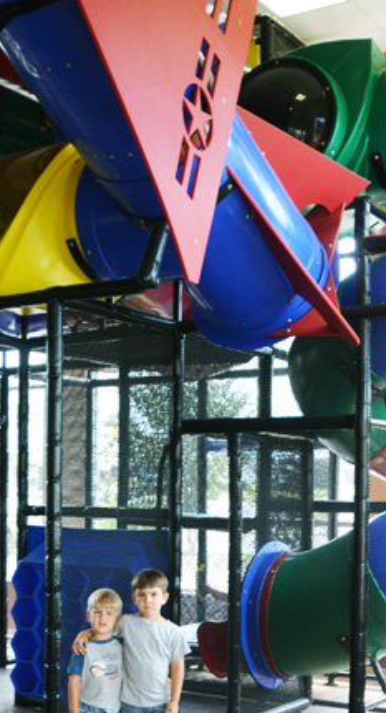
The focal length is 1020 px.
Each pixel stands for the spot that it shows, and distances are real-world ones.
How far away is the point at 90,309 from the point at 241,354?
2.82 feet

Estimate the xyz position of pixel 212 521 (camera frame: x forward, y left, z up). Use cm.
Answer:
(459, -9, -74)

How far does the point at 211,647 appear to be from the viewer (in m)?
4.56

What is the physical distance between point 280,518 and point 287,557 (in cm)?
21

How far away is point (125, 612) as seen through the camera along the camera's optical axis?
13.9ft

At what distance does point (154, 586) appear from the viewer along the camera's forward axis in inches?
140

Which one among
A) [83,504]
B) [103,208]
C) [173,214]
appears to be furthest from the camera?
[83,504]

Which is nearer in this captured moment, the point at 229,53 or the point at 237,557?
the point at 229,53

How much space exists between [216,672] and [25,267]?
205 cm

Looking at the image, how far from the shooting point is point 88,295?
385 centimetres

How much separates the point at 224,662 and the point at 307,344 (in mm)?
1459

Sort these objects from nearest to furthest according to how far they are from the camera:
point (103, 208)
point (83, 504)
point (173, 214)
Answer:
point (173, 214) < point (103, 208) < point (83, 504)

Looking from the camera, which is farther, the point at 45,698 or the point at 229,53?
the point at 45,698

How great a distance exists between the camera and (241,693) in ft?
14.7

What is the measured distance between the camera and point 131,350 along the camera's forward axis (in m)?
4.53

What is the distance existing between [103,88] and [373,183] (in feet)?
7.28

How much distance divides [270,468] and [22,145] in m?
1.83

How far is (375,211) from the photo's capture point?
4.47 meters

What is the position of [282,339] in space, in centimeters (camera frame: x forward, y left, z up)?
(394, -34, 7)

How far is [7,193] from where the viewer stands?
3.71 m

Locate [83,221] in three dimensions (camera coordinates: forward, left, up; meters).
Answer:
(3.50, 0.38, 0.47)

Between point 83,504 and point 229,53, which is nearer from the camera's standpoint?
point 229,53

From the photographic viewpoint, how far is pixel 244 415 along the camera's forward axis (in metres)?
4.63
